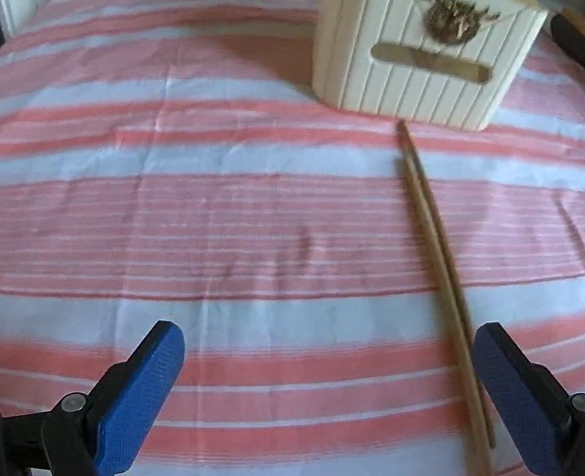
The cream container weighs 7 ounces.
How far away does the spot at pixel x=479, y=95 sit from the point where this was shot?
24.3cm
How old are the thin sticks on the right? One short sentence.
I can't tell their age from the photo.
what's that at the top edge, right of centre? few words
cream ribbed container
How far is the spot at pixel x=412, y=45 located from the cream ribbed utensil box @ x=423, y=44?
0.8cm
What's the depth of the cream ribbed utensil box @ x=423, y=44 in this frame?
21.2cm
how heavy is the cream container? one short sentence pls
The cream container weighs 7 ounces.
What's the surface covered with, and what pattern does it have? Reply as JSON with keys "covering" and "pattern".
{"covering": "cloth", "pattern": "red and white stripes"}
